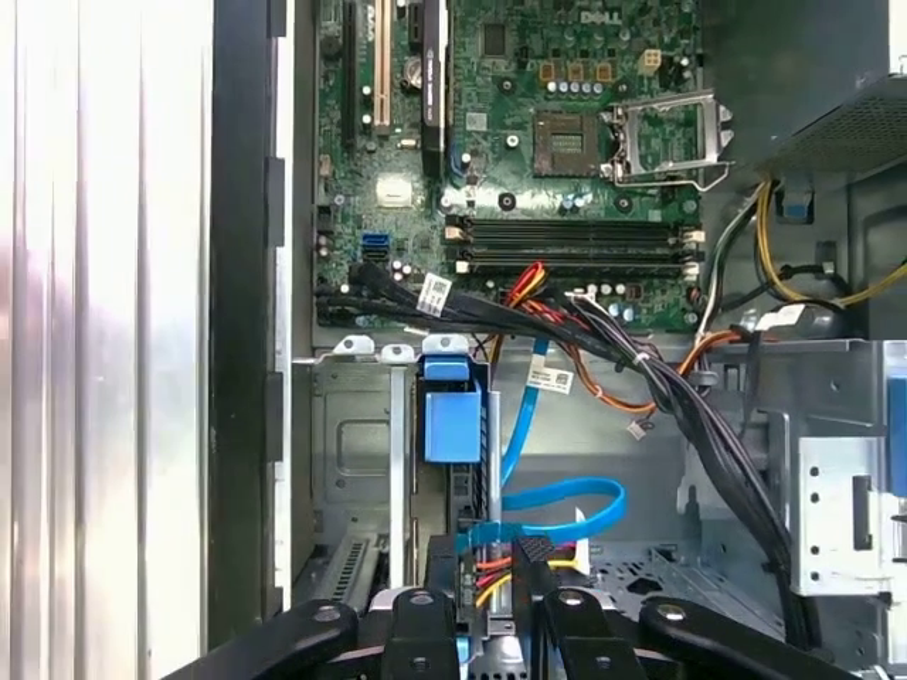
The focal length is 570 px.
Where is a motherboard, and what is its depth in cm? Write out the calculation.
Pixel: (474, 142)
Edge pixels: (318, 162), (684, 165)
Size in the image = sqrt((684 - 318)^2 + (165 - 162)^2) = 366 px
Actual size: about 22.5 cm
Distance from the camera = focal length * actual size / size in the image = 570 * 22.5 / 366 = 35.0 cm
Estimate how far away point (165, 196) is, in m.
0.367
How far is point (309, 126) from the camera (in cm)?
33.3
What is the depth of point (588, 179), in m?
0.359
